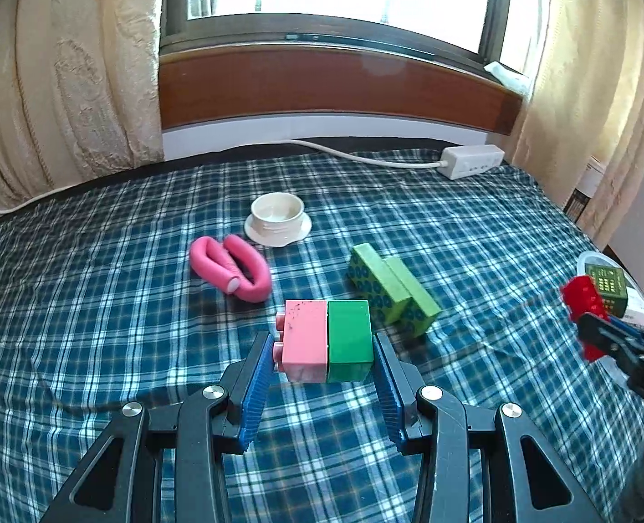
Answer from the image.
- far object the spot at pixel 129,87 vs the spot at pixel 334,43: The spot at pixel 334,43.
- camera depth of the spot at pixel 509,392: 16.3 cm.
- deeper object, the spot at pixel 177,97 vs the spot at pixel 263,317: The spot at pixel 177,97.
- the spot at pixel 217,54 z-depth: 28.2 cm.
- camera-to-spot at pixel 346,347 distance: 11.2 cm.
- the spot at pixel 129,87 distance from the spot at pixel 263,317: 31.3 cm.
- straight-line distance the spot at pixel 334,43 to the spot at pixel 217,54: 17.6 cm.
